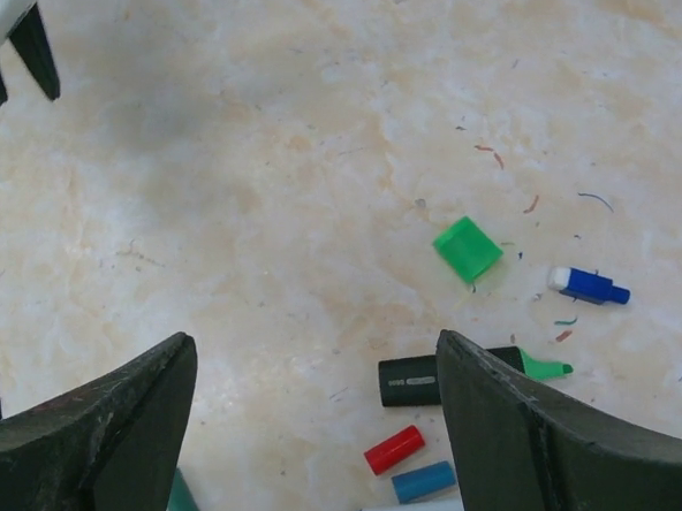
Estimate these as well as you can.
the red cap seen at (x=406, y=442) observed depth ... 251 millimeters
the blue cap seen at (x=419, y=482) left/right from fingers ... 49 millimeters to the right
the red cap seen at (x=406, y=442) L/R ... right
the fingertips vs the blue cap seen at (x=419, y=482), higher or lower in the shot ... higher
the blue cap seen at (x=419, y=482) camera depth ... 246 millimeters
